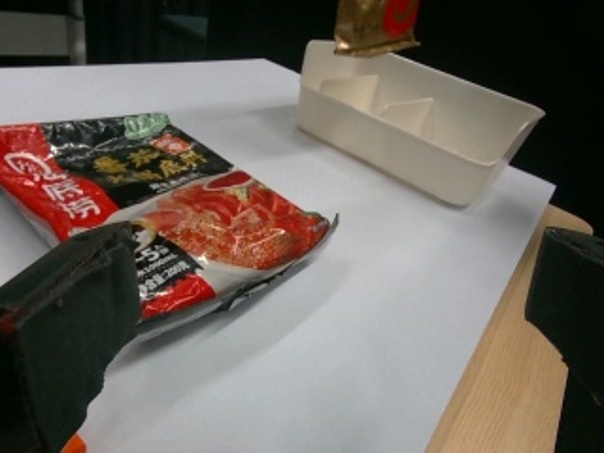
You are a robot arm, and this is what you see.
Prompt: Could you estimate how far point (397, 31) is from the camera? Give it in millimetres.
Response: Roughly 362 millimetres from the viewpoint.

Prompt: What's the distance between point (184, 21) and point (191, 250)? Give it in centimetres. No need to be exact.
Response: About 185 centimetres, straight-line.

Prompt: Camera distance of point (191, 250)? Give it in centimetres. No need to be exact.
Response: The depth is 19 centimetres.

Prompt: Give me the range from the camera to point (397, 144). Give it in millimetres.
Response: 398 millimetres.

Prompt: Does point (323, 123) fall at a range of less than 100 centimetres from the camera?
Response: yes

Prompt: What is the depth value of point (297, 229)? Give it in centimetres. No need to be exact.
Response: It's 23 centimetres away.

